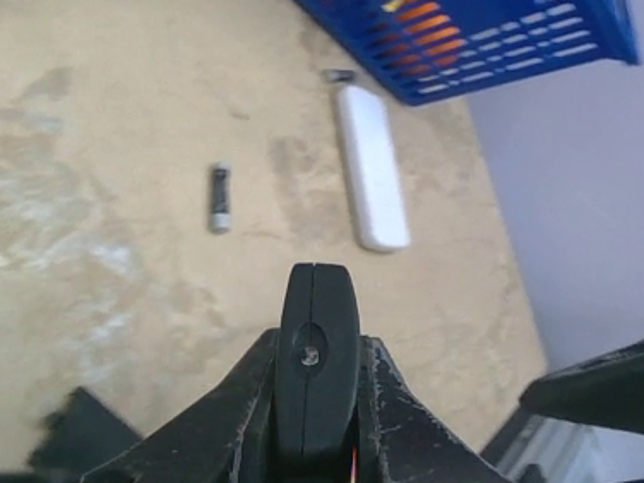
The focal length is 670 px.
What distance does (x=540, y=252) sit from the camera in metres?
0.783

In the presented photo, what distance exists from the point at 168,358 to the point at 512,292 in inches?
19.29

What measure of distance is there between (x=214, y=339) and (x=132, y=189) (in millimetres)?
92

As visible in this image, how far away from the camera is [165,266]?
35.7 cm

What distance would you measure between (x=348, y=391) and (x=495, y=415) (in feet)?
1.860

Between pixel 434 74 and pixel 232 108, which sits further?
pixel 434 74

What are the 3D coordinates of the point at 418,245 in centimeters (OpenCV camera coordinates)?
(8.6, 0.4, 58.6)

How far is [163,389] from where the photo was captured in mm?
337

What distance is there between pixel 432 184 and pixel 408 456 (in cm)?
57.3

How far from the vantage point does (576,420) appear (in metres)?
0.234

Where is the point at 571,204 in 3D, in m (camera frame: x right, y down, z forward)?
(0.288, -0.043, 0.754)

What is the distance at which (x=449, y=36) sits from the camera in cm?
53.6

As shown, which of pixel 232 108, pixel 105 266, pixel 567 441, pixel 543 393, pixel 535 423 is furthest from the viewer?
pixel 567 441

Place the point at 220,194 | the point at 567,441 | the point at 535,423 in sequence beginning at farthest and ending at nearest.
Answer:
the point at 567,441 > the point at 535,423 > the point at 220,194

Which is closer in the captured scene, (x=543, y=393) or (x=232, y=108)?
(x=543, y=393)

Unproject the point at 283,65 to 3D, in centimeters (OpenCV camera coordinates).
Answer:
(-2.8, -12.8, 48.9)

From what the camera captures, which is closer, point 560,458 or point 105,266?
point 105,266

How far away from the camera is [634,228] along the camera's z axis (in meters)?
0.720

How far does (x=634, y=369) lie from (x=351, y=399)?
0.150 m

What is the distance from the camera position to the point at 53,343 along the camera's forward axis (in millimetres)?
298

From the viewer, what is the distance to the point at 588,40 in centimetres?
50.9

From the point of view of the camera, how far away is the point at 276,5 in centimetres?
50.3

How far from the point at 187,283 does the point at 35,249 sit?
86 millimetres
